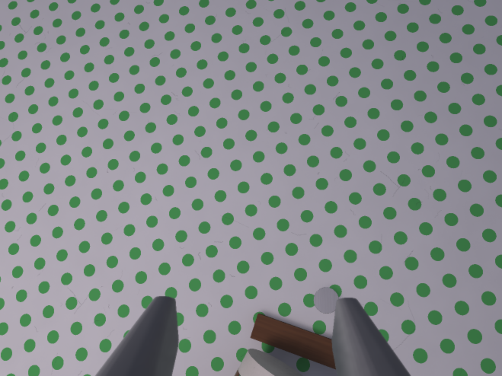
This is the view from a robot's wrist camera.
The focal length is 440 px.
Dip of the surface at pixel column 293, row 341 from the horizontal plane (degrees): 0
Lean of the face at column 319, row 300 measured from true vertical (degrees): 90
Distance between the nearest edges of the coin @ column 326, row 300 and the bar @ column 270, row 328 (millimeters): 17
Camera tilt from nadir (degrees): 17
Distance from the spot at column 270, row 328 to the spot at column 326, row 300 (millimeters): 51
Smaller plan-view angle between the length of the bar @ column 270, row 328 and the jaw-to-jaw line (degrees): 18
